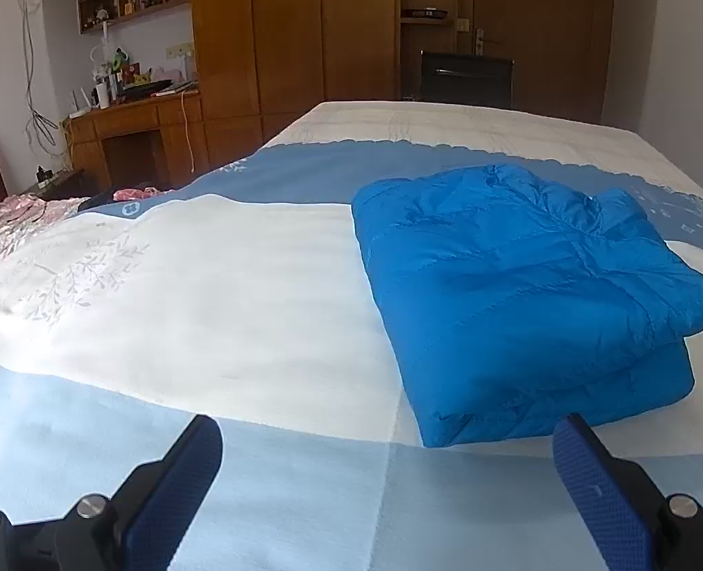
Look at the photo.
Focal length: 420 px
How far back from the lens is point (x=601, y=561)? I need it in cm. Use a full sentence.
Relative to the camera, point (x=601, y=561) sits at a depth of 18.8 centimeters.

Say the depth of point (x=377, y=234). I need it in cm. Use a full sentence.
Point (x=377, y=234) is at a depth of 38.0 centimeters.

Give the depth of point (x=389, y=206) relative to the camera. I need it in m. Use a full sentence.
The camera sees point (x=389, y=206) at a depth of 0.419 meters.

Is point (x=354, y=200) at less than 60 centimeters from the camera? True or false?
true

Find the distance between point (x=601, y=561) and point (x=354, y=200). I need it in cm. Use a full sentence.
The straight-line distance between point (x=601, y=561) and point (x=354, y=200) is 42.4 centimeters.

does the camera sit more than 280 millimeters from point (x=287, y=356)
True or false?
true

